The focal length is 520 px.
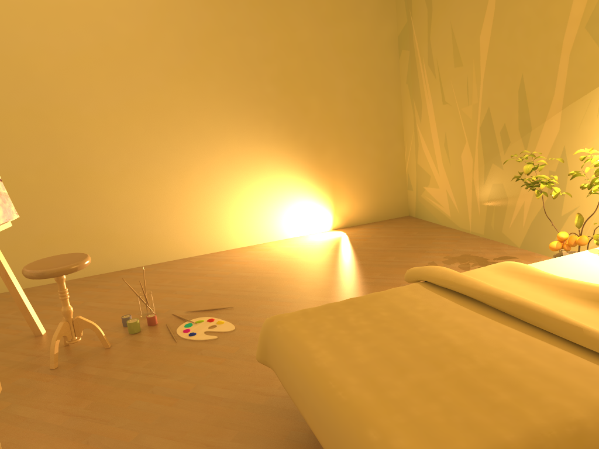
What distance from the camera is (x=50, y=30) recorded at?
4097 millimetres

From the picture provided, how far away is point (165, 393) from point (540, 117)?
9.77ft

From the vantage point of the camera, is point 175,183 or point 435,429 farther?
point 175,183

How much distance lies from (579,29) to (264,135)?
8.69 ft

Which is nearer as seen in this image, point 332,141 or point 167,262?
point 167,262

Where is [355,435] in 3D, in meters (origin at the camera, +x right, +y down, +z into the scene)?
(0.14, 0.53, 1.31)

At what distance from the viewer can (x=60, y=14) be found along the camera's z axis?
13.5 ft

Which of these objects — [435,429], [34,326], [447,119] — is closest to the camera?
[435,429]

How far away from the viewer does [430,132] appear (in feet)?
15.9

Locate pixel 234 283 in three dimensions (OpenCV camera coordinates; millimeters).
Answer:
(-485, 442, 3896)

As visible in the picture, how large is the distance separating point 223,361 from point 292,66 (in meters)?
3.05

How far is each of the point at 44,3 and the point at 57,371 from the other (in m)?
2.91

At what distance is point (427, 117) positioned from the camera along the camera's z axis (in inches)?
191

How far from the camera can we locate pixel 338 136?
199 inches

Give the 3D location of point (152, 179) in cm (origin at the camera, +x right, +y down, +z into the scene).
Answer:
(-129, -40, 455)

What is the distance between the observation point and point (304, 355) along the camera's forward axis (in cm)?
173

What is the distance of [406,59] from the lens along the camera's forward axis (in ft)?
16.5

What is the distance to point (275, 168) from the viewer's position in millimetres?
4904

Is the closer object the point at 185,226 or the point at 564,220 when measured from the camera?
the point at 564,220

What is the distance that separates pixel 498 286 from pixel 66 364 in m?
2.26

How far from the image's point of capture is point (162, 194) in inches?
181

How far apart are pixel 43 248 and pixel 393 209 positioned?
3317mm

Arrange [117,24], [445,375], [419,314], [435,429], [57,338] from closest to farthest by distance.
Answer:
[435,429]
[445,375]
[419,314]
[57,338]
[117,24]
